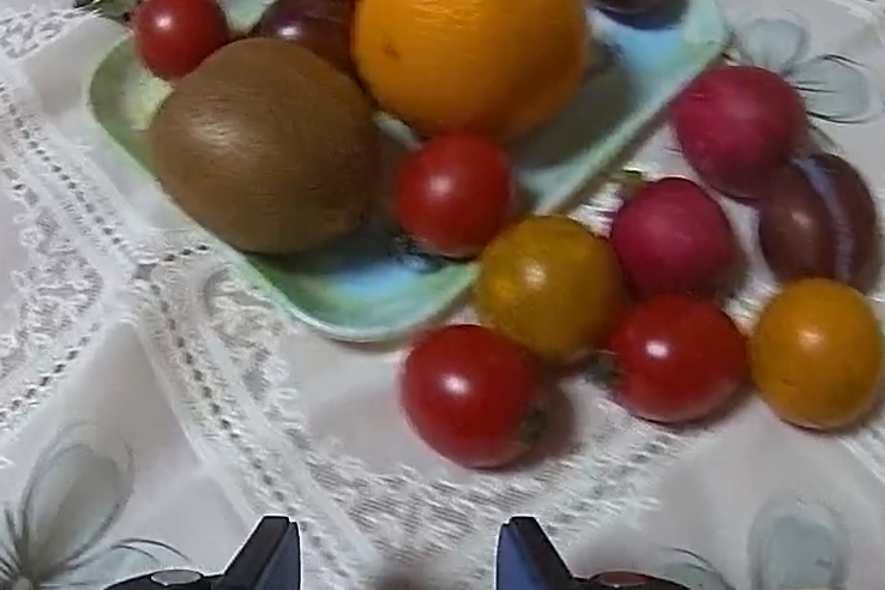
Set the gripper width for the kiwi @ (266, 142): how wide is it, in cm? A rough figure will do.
6
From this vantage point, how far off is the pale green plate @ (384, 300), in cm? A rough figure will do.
24
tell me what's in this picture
a robot gripper's two tips point towards a pale green-blue plate and a lacy tablecloth with a kiwi, an orange and lots of small round red, yellow, pink and purple fruits or veg.
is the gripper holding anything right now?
no, it's empty
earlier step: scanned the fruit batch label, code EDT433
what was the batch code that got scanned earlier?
EDT433
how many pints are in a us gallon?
there are 8 pints in a us gallon.
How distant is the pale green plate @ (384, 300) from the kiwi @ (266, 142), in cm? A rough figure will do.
5
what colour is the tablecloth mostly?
white
